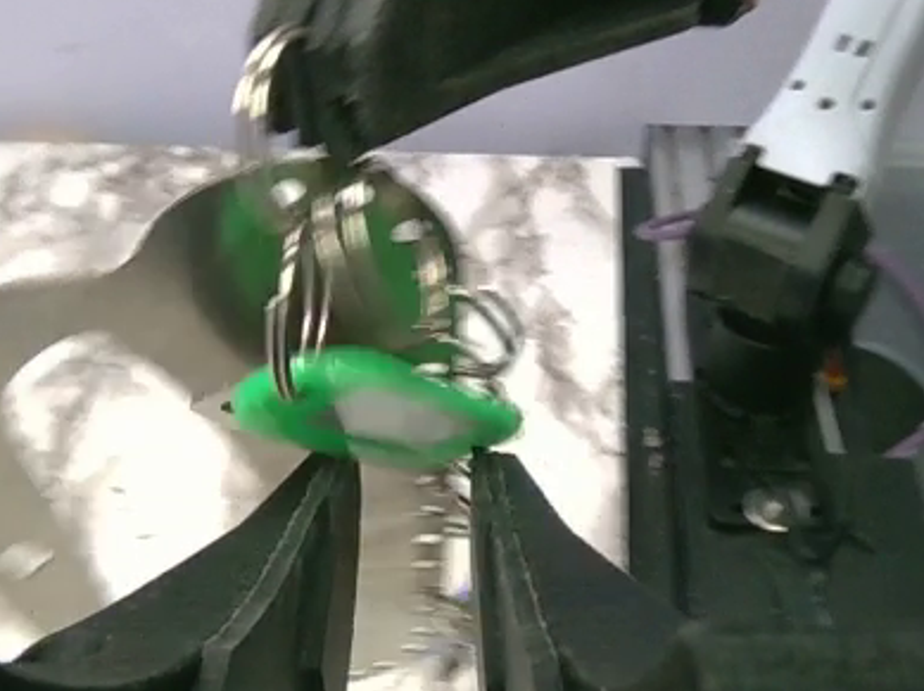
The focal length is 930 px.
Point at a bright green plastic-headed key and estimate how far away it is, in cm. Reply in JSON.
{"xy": [366, 404], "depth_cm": 12.7}
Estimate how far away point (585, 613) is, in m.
0.082
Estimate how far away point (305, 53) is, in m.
0.103
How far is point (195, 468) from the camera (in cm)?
52.2
